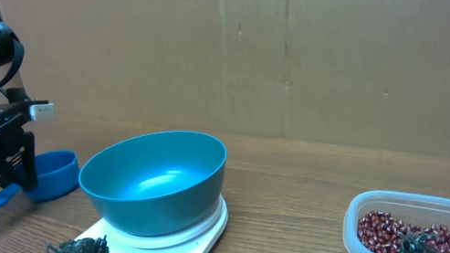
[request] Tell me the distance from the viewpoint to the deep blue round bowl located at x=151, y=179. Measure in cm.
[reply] ~42.1cm.
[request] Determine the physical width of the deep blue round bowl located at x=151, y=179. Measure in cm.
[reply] ~13.6cm.
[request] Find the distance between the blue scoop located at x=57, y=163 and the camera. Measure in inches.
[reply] ~19.2in.
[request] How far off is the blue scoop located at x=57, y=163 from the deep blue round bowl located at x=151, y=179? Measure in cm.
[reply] ~19.4cm.
